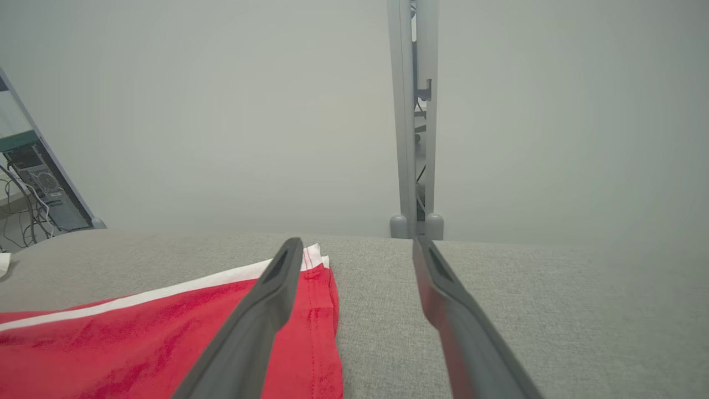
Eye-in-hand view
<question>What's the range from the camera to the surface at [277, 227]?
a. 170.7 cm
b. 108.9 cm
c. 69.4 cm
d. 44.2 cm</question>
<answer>c</answer>
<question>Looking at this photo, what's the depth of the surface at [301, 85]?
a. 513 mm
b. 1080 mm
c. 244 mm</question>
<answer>a</answer>
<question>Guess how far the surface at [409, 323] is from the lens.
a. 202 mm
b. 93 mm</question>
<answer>a</answer>
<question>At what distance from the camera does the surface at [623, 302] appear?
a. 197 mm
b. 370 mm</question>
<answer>a</answer>
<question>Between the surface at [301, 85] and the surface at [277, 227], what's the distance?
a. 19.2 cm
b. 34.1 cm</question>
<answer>b</answer>
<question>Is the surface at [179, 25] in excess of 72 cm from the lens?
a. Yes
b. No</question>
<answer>b</answer>
